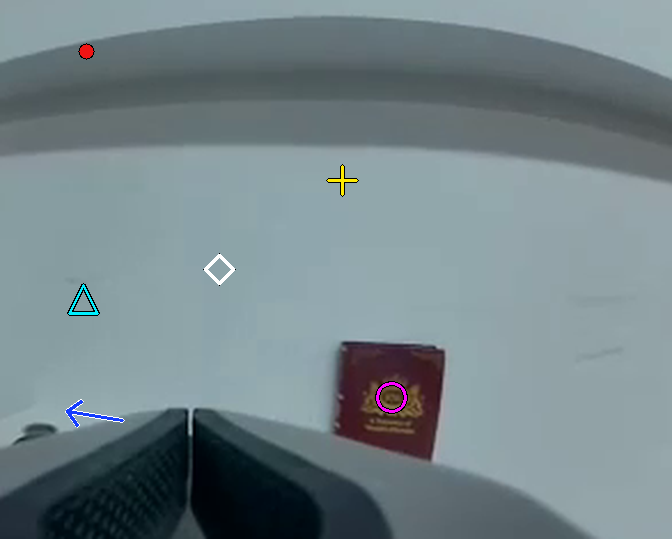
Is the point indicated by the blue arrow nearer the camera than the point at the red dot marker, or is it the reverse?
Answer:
Looks like the point at the red dot marker.
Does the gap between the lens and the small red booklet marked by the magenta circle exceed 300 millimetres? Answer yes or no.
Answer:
yes
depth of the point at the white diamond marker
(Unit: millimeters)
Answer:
About 566 millimetres.
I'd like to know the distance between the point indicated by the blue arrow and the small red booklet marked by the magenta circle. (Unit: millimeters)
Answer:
About 596 millimetres, straight-line.
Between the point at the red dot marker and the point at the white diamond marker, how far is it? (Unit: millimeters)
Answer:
469 millimetres
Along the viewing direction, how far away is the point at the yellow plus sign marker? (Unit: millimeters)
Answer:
The point at the yellow plus sign marker sits about 594 millimetres away.
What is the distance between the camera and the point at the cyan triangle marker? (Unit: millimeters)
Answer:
533 millimetres from the camera.
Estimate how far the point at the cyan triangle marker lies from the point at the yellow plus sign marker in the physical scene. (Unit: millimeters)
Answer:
I'd say 527 millimetres.
